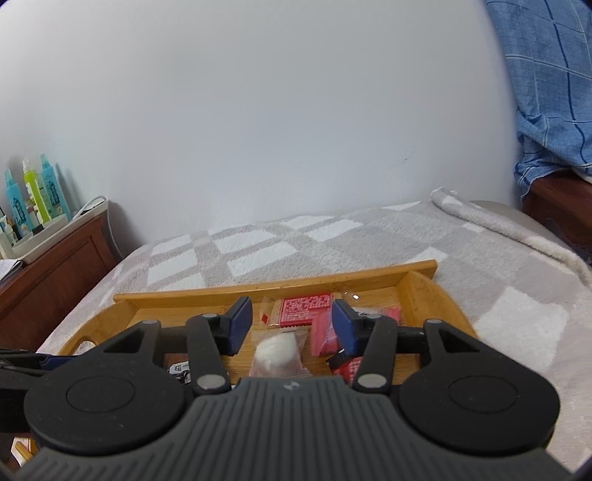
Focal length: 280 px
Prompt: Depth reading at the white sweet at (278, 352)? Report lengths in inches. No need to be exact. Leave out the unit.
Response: 7

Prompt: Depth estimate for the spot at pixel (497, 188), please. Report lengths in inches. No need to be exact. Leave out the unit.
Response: 18

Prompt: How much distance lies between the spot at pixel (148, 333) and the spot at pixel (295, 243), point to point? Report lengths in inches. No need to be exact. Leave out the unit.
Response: 13

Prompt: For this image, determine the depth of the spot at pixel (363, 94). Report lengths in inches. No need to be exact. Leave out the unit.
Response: 17

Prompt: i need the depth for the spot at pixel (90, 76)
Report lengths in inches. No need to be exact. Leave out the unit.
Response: 18

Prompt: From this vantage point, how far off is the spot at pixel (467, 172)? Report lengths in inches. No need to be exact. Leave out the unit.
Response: 18

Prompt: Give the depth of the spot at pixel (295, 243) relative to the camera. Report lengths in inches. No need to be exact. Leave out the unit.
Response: 16

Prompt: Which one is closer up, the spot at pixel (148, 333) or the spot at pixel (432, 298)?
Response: spot at pixel (148, 333)

